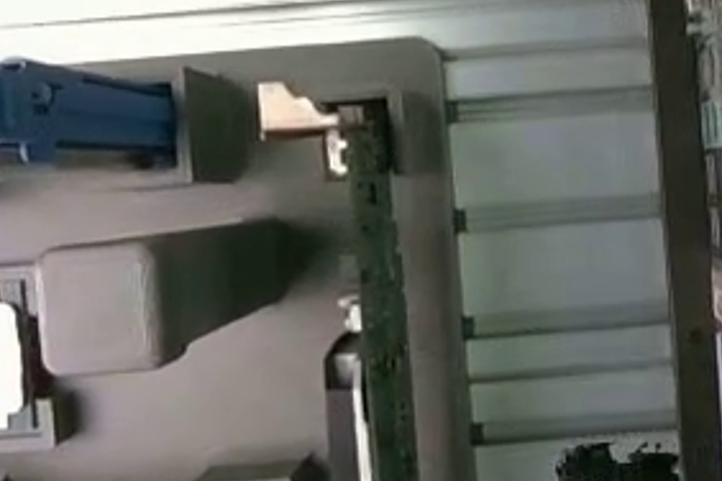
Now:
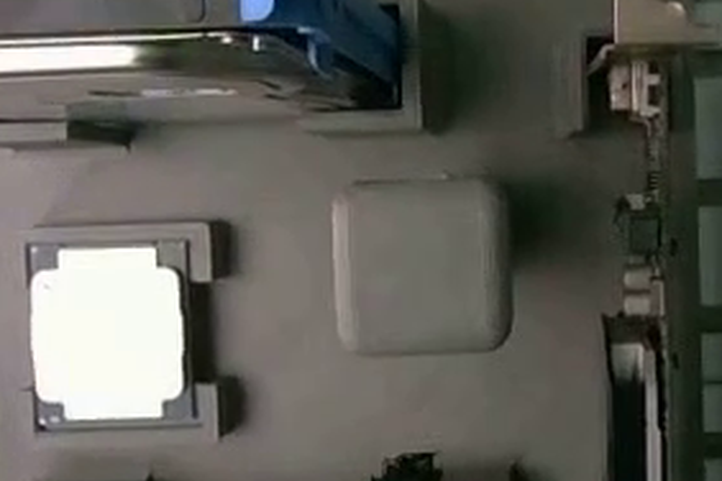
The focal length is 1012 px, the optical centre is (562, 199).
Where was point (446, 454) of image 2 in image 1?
[251, 449]
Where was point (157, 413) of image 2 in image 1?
[3, 425]
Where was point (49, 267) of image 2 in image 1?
out of view
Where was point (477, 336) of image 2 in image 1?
[143, 357]
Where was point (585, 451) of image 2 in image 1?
hidden
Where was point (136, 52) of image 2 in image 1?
out of view
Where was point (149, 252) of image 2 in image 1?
out of view
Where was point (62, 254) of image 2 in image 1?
out of view
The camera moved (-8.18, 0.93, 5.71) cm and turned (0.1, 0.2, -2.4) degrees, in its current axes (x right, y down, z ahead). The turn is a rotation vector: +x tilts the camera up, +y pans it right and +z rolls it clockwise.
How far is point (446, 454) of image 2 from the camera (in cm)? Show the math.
Match in image 1: (251, 449)
Lens distortion: small
With the camera's turn undone = (251, 449) rotated by (-0.1, -0.2, 2.4) degrees = (237, 438)
Shift in x = 237 - 446 = -209 px
Pixels from centre = 237 - 562 = -325 px
Depth = (focal length · move right - pixels from centre · move ahead) / shift = (1012 · (-8.18) - (-325) · 5.71) / (-209) = (-8278.16 - (-1855.75)) / (-209) = -6422.41 / (-209) = 30.7 cm
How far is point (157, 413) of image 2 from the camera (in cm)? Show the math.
Match in image 1: (3, 425)
Lens distortion: small
With the camera's turn undone = (3, 425) rotated by (-0.1, -0.2, 2.4) degrees = (-11, 404)
Shift in x = -11 - 157 = -168 px
Pixels from centre = -11 - 562 = -573 px
Depth = (focal length · move right - pixels from centre · move ahead) / shift = (1012 · (-8.18) - (-573) · 5.71) / (-168) = (-8278.16 - (-3271.83)) / (-168) = -5006.33 / (-168) = 29.8 cm
